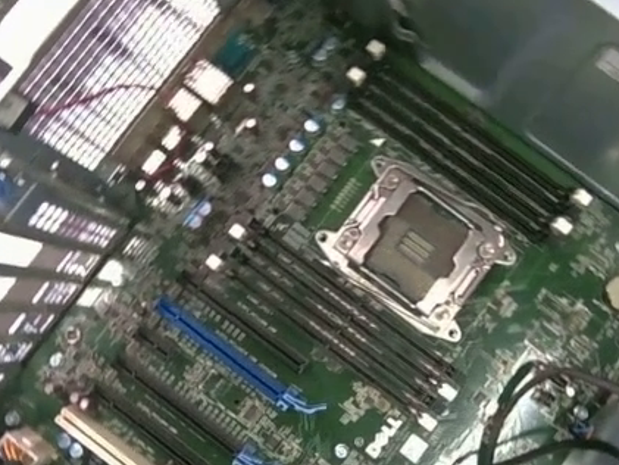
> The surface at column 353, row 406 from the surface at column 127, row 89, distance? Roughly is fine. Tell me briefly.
Close to 21 centimetres.
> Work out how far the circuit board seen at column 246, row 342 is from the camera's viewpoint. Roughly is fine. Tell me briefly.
34 centimetres.
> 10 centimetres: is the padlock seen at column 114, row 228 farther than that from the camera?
I can't spot any padlock.
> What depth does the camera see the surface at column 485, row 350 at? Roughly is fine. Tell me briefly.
Somewhere near 33 centimetres.
